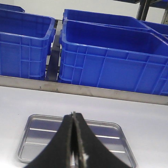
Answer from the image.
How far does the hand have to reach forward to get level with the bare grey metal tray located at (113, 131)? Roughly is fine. About 27 centimeters, forward only.
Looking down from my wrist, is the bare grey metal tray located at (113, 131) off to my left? no
